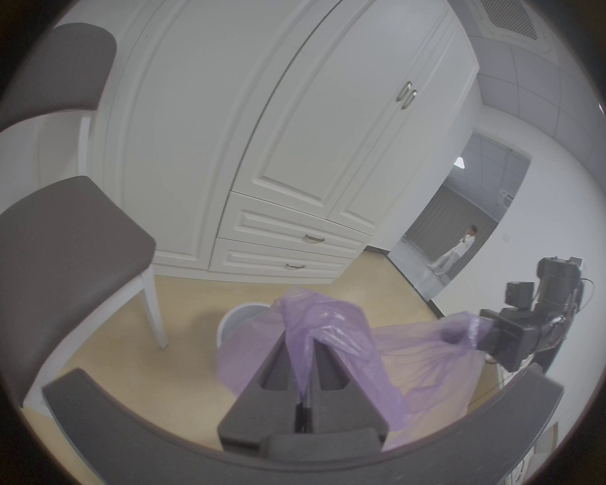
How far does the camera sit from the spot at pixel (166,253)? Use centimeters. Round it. 50 cm
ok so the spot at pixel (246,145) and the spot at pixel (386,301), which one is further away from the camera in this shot The spot at pixel (386,301)
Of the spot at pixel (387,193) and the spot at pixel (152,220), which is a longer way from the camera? The spot at pixel (387,193)
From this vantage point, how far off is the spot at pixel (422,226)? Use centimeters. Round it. 542 cm
